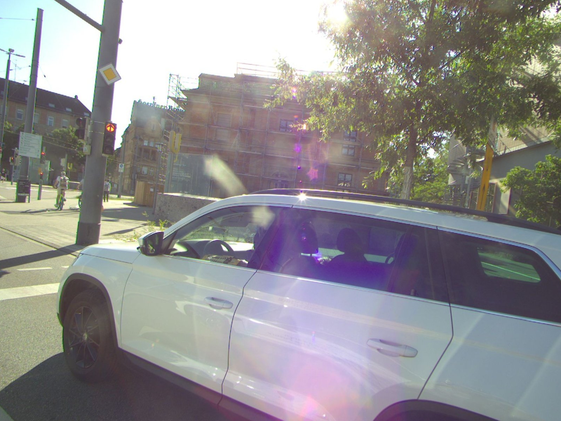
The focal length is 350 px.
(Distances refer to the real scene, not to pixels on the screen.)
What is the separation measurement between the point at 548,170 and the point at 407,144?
19.4 metres

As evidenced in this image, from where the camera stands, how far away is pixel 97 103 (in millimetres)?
9233

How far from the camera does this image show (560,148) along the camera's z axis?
153 inches

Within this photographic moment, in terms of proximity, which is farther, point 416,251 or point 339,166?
point 339,166

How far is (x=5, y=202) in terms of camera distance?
20.1m

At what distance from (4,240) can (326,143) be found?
8.49m

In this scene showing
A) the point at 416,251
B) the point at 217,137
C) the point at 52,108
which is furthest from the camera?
the point at 52,108

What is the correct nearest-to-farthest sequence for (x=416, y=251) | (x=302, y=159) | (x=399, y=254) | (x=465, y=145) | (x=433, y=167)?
1. (x=399, y=254)
2. (x=416, y=251)
3. (x=465, y=145)
4. (x=433, y=167)
5. (x=302, y=159)

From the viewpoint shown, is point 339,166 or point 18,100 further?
point 18,100

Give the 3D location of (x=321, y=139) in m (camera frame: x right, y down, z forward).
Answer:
(0.77, -1.27, 6.46)

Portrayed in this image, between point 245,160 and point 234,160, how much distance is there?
3.74 ft

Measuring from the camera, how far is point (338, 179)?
3320 cm

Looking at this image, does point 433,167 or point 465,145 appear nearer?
point 465,145

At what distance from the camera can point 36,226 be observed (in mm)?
12092

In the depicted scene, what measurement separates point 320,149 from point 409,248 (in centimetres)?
3012

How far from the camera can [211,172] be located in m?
24.7

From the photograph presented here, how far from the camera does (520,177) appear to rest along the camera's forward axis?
19.8 meters

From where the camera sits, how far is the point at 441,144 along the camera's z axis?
4.78 metres

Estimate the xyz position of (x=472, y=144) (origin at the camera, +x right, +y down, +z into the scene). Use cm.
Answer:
(240, -80, 421)

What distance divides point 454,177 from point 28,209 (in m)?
36.4

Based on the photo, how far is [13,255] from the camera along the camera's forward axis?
7.36 meters

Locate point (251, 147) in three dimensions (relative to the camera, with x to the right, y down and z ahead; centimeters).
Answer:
(-264, -569, 3285)

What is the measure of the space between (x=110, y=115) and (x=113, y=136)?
2.04 feet
